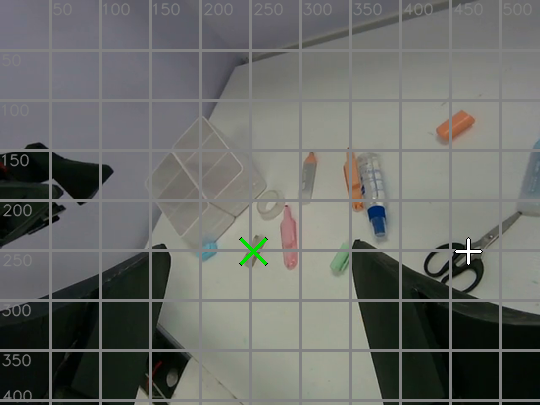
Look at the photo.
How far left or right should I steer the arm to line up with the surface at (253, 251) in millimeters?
26 left
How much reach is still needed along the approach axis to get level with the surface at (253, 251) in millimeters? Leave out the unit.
238
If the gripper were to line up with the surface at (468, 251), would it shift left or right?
right
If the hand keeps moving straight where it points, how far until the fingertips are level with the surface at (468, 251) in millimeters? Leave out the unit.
114
